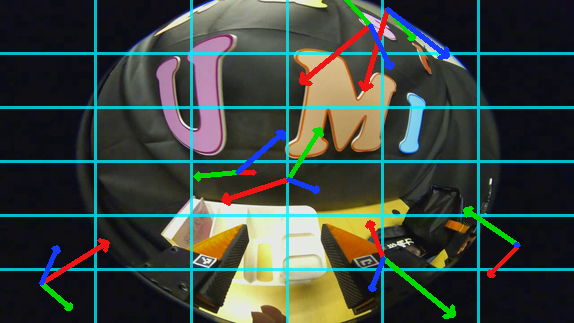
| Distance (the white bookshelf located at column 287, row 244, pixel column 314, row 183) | 24 cm |
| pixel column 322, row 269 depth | 23 cm |
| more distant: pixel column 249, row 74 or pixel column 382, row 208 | pixel column 382, row 208 |
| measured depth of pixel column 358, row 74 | 28 cm |
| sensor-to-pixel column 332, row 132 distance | 36 cm |
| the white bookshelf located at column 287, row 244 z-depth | 29 cm |
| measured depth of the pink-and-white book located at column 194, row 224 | 28 cm |
